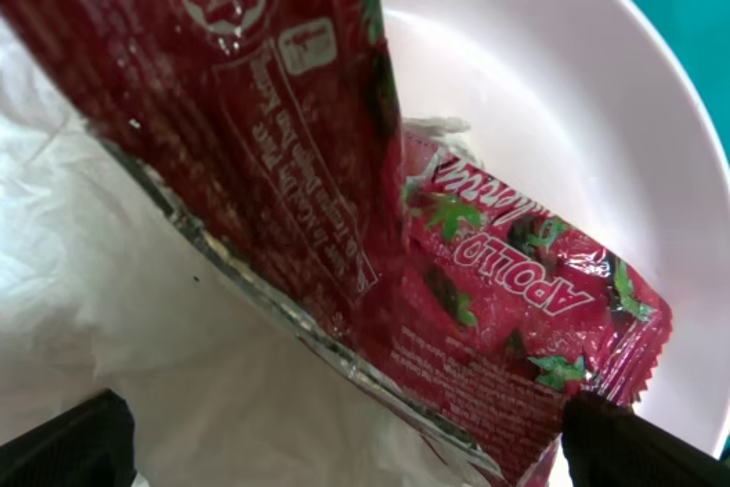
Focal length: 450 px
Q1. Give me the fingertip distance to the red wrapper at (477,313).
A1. about 3.4 centimeters

